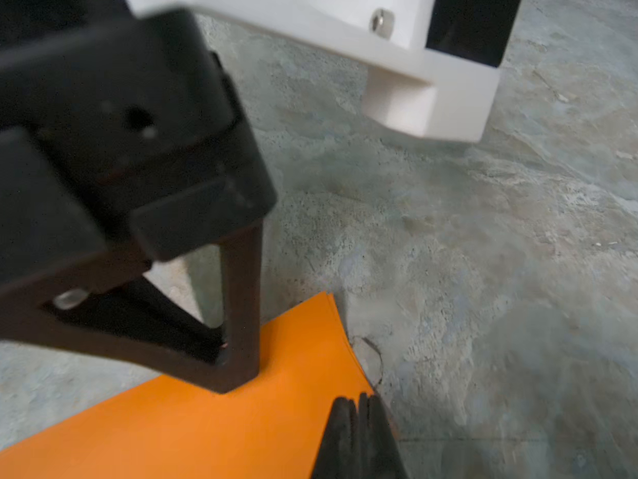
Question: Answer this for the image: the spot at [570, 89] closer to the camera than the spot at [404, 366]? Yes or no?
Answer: no

